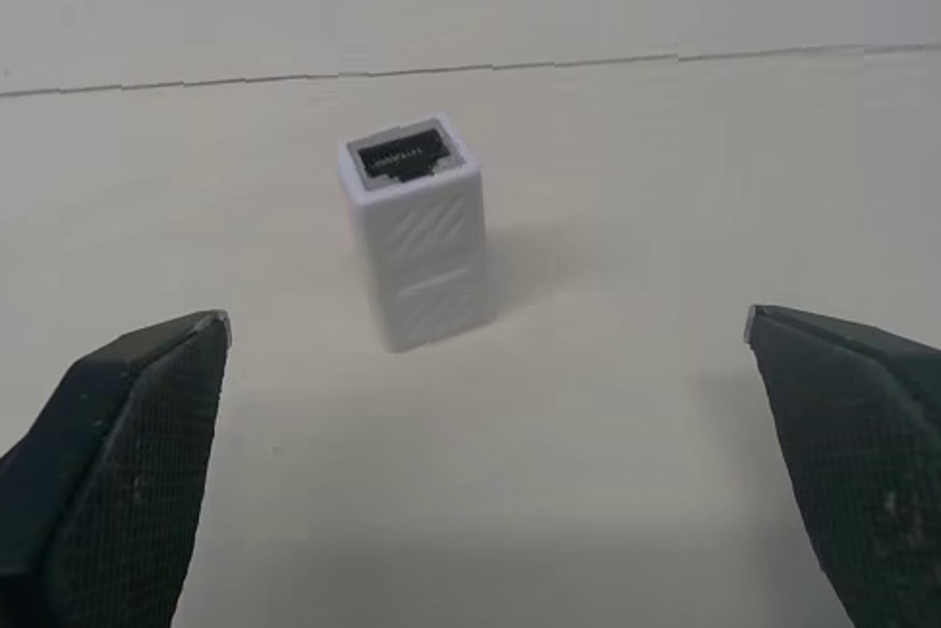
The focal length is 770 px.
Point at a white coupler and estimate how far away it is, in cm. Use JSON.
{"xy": [410, 236], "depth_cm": 12.5}
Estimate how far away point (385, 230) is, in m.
0.123
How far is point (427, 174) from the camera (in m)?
0.124
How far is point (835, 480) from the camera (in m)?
0.080
